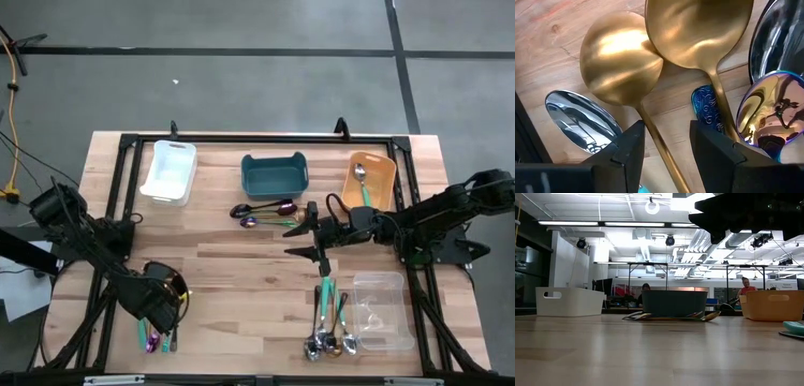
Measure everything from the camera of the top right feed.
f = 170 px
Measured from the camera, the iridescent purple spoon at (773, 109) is 8.9 centimetres away.
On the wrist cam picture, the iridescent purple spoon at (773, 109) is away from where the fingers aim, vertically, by 1.9 centimetres up.
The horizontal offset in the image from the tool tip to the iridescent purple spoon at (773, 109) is 5.2 centimetres right.
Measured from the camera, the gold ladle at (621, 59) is 8.9 centimetres away.
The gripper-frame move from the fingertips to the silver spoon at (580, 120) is 5.9 centimetres left, 0.2 centimetres up and 0.6 centimetres forward.
